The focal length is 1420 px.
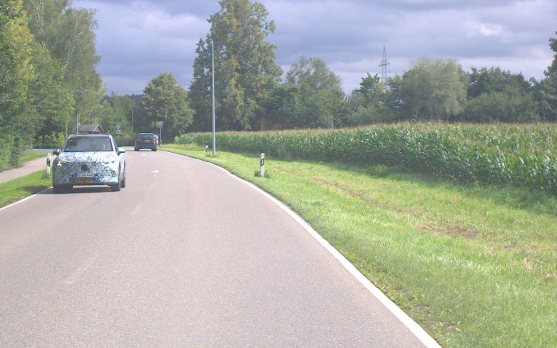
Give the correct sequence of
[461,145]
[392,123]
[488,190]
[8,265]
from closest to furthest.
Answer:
[8,265], [488,190], [461,145], [392,123]

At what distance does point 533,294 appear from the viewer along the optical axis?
14.3 meters

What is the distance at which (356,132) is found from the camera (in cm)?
7566

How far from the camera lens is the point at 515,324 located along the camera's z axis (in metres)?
11.6

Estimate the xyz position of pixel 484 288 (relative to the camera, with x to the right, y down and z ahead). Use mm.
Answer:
(2058, 1139, 14324)

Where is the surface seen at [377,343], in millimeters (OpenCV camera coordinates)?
(734, 1254, 10615)

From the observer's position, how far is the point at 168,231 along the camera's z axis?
22.8m

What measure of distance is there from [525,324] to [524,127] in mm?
35074

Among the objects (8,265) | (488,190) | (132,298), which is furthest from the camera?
(488,190)

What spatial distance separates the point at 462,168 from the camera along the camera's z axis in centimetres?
4914

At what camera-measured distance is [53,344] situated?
10.3m

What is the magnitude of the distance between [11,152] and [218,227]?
5187cm

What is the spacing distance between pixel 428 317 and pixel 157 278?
13.1 ft

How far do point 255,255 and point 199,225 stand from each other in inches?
235

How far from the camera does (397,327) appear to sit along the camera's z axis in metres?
11.4

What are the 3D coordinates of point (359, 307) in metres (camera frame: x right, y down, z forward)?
(0.73, 1.19, 12.87)

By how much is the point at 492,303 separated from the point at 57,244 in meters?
8.56

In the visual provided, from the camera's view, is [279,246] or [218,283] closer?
[218,283]

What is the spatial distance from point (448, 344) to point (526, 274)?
589 cm

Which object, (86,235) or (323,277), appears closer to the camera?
(323,277)

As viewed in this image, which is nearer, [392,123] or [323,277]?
[323,277]

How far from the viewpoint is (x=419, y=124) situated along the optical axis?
5877 cm

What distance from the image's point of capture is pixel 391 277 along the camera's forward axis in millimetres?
15744
